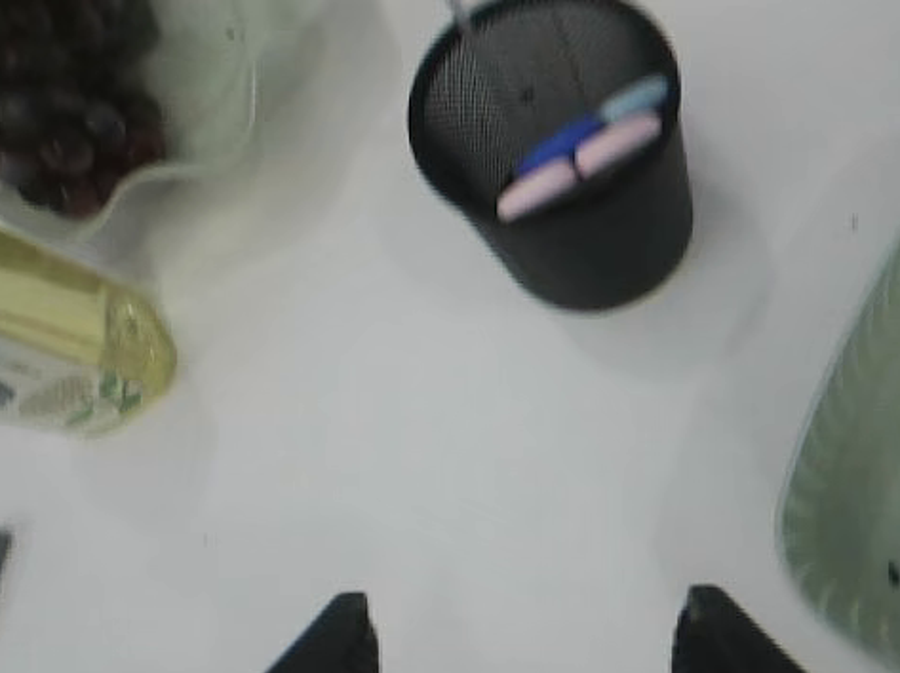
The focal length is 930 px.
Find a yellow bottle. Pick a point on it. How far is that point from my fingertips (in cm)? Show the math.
Where the fingertips would meet: pixel (518, 616), depth ≈ 12.1 cm
Yellow bottle: pixel (31, 341), depth ≈ 32.4 cm
Ahead = object depth − fingertip depth = 32.4 − 12.1 = 20.3 cm
Right of the fingertips ≈ -17.0 cm
Down from the fingertips ≈ -5.3 cm
Distance = √(ahead² + right² + down²) = √(20.3² + (-17.0)² + (-5.3)²) = 27.0 cm
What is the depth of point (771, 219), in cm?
35.7
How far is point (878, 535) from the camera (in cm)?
32.8
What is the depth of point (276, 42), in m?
0.42
